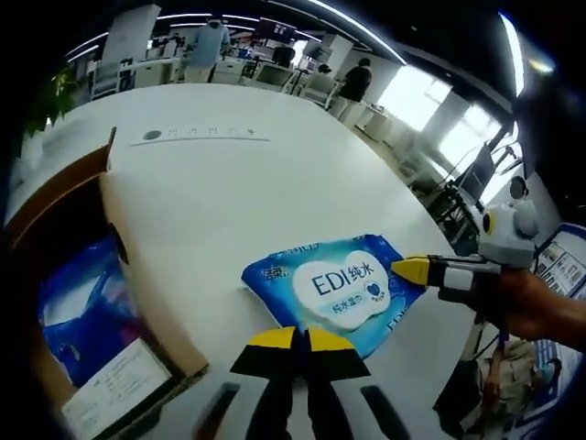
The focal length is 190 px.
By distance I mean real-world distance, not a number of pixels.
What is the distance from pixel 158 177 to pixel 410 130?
4.342 m

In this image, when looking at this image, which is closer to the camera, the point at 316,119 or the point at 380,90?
the point at 316,119

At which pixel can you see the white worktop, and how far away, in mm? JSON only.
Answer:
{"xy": [229, 192], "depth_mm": 234}

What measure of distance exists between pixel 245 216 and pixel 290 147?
235mm

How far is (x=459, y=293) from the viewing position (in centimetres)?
13.5

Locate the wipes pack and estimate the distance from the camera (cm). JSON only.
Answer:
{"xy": [334, 289], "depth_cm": 15.1}

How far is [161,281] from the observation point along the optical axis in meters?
0.139

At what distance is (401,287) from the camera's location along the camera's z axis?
0.184 metres

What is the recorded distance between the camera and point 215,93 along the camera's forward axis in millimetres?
476

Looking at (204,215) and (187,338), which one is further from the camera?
(204,215)

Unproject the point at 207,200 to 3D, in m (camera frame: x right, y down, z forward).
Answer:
(-0.116, -0.047, 0.214)

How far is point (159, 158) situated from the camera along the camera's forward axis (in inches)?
8.72

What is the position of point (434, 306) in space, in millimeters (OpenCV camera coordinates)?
(231, 119, 263)

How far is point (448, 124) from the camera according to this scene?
8.022 feet

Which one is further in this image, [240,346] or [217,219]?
[217,219]

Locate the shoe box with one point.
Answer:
(82,302)

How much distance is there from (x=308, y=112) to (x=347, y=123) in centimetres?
280.8

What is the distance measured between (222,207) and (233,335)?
0.476ft

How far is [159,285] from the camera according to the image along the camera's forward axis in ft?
0.447

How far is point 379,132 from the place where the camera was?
3.279 metres
